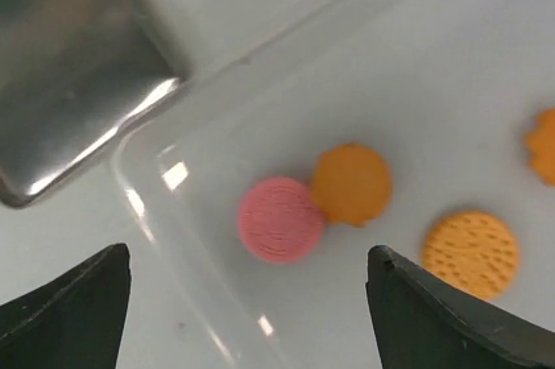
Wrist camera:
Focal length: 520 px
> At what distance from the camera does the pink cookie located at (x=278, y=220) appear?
It's 0.266m away.
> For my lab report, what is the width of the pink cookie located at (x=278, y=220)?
0.041m or so.
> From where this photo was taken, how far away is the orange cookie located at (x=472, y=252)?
About 0.262m.
